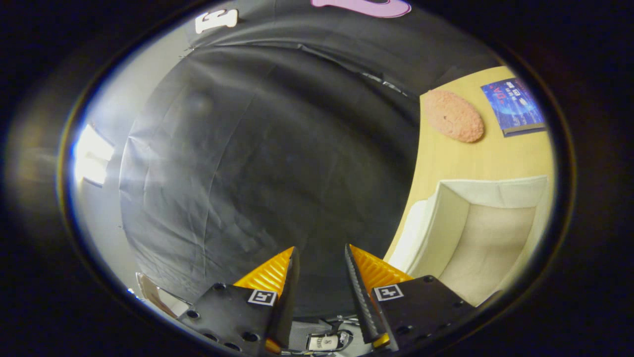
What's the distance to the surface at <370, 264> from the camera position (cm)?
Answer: 10.2 centimetres
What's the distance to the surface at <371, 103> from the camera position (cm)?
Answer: 53.4 centimetres
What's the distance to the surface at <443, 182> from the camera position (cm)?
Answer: 18.6 centimetres
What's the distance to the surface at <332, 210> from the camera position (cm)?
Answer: 56.5 centimetres
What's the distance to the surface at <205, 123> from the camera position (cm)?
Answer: 43.7 centimetres
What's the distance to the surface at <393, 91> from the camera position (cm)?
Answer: 53.2 centimetres
